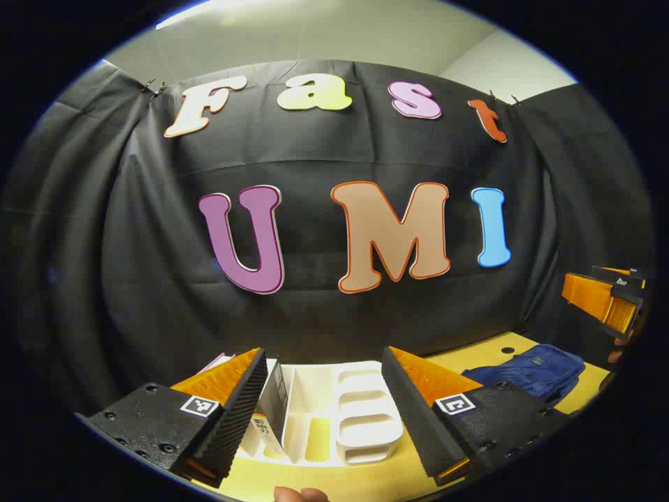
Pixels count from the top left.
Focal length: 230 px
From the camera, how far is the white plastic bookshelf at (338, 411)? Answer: 266 millimeters
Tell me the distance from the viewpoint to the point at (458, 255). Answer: 608 millimeters
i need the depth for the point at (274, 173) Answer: 562 millimeters
